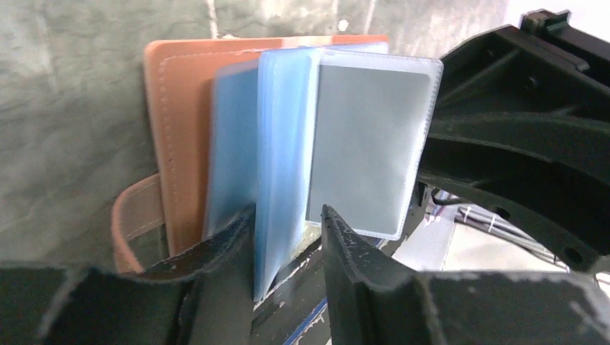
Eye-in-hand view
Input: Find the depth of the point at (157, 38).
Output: 9.5cm
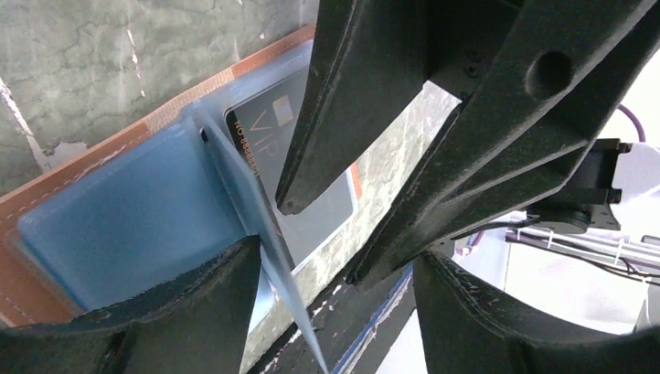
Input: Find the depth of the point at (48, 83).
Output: 11.0cm
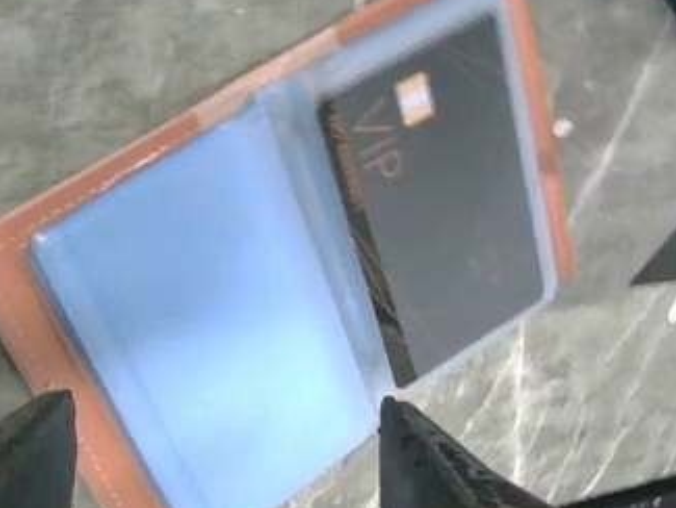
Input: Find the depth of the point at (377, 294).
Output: 23.0cm
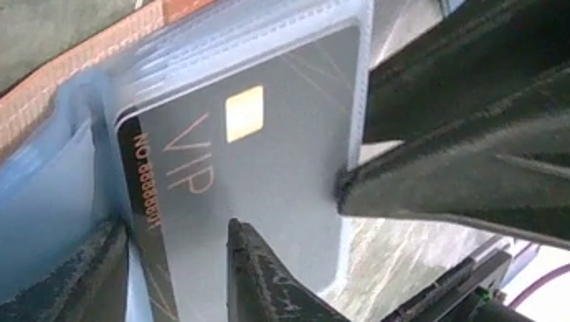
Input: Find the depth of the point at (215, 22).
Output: 13.9cm
